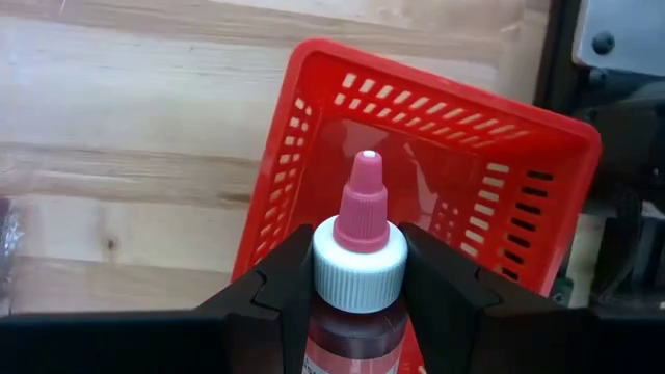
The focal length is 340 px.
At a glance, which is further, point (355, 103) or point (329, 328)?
point (355, 103)

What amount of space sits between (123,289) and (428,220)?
0.163 m

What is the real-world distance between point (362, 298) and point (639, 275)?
0.559 ft

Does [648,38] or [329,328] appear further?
[648,38]

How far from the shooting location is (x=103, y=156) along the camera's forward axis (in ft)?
0.538

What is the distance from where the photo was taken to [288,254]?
82mm

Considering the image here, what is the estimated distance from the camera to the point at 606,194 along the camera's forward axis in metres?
0.149

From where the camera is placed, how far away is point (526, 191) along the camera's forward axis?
149 mm

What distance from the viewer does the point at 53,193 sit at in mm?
165

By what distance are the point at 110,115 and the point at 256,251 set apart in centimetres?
10.5

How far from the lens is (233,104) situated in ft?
0.543

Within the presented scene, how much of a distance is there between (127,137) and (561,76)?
0.209 meters

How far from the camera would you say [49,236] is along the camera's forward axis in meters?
0.167

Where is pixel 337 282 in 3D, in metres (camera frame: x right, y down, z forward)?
(0.002, 0.026, 0.090)

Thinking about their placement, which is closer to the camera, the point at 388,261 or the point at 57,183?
the point at 388,261

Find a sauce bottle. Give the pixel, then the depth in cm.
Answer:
[357, 281], 8.8 cm

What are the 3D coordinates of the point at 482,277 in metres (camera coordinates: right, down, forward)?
(0.031, 0.019, 0.070)

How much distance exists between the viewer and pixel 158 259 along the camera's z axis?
173mm
